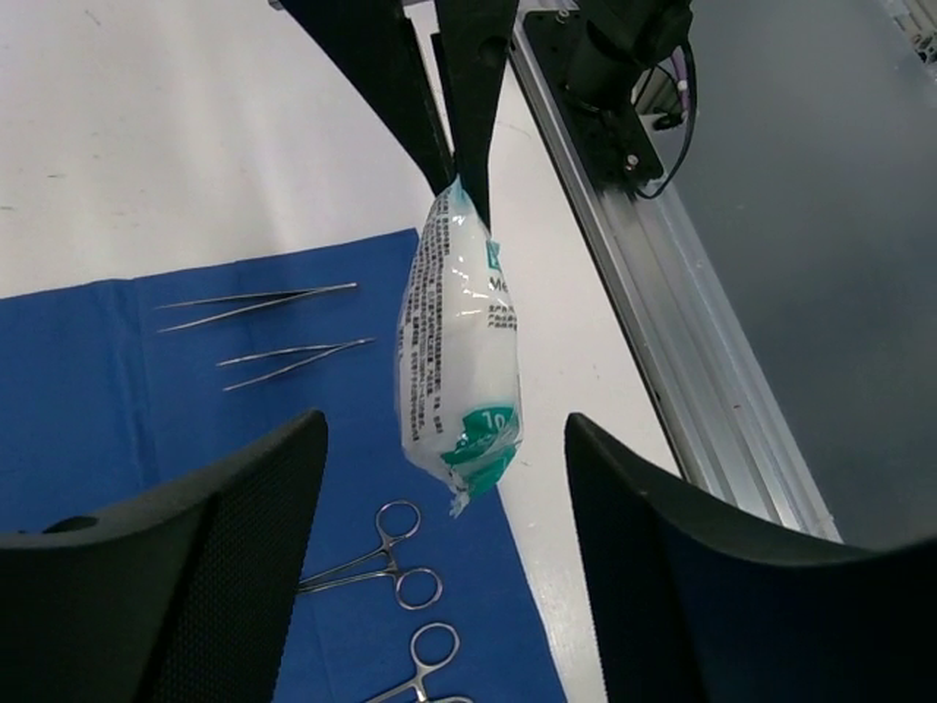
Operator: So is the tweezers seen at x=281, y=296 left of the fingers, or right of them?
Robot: left
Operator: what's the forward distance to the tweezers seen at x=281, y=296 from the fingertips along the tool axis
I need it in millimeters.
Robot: approximately 198 mm
